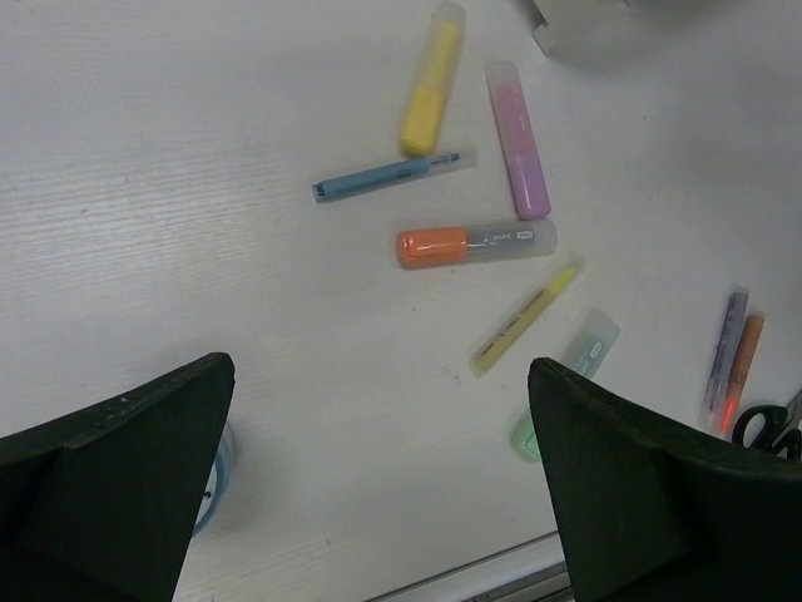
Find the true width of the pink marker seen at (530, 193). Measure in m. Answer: 0.022 meters
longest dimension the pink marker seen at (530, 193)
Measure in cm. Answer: 12.0 centimeters
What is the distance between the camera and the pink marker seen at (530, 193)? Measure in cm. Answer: 34.3 centimeters
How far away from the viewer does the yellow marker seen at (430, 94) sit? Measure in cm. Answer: 33.1 centimeters
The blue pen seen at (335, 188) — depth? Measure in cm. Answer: 31.3 centimeters
